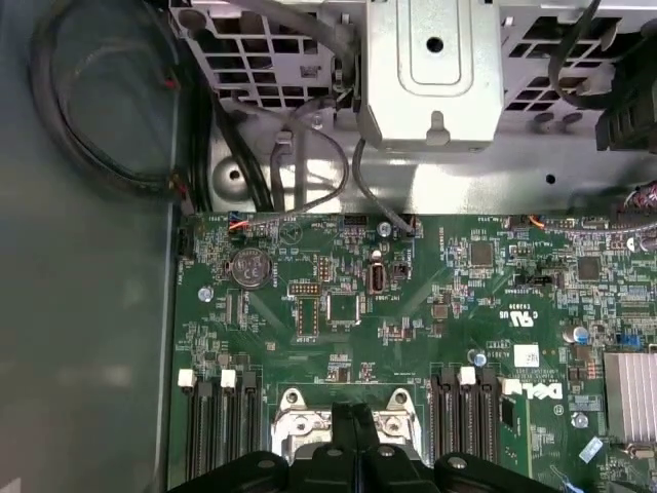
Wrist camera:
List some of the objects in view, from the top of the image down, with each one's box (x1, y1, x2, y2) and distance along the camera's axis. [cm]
1. gray cable: [226, 0, 355, 82]; 14.3 cm
2. black cable: [30, 0, 172, 199]; 12.4 cm
3. black cable: [548, 0, 625, 110]; 15.5 cm
4. black cable: [214, 98, 274, 212]; 23.2 cm
5. gray cable: [230, 100, 349, 227]; 23.5 cm
6. black cable: [270, 143, 289, 212]; 23.7 cm
7. green motherboard: [168, 214, 657, 493]; 21.2 cm
8. silver heat sink: [604, 353, 657, 444]; 20.0 cm
9. black memory slot: [477, 369, 501, 463]; 20.0 cm
10. black memory slot: [431, 369, 459, 460]; 20.6 cm
11. black memory slot: [242, 372, 261, 453]; 19.7 cm
12. black memory slot: [186, 382, 216, 481]; 20.4 cm
13. black memory slot: [456, 385, 479, 455]; 20.4 cm
14. silver metal bracket: [271, 387, 423, 462]; 20.1 cm
15. black memory slot: [222, 388, 243, 464]; 20.4 cm

